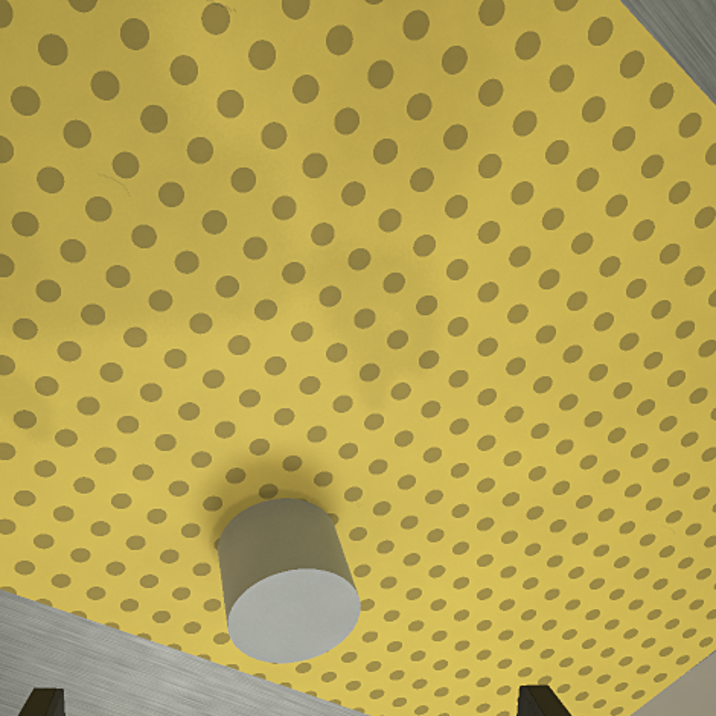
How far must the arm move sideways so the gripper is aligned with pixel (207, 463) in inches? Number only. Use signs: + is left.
0.9
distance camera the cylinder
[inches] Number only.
8.9
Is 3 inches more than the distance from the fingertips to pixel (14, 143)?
No
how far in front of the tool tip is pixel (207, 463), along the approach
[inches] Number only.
3.8
